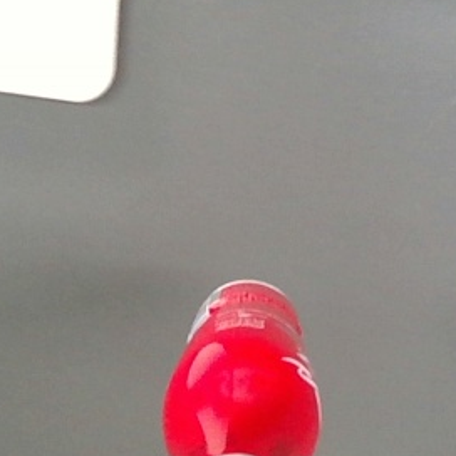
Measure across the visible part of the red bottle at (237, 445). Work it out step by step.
True span: about 4.3 cm
Endpoints: (168, 445), (316, 445)
Span in pixels = 316 - 168 = 148 px
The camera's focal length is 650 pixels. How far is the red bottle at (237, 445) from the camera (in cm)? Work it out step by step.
Depth = focal length * true span / span in pixels = 650 * 4.3 / 148 = 18.9 cm
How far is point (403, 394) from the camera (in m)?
0.644
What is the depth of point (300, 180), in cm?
58.6
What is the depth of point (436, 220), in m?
0.592
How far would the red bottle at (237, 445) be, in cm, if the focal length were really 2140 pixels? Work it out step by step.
Depth = focal length * true span / span in pixels = 2140 * 4.3 / 148 = 62.2 cm
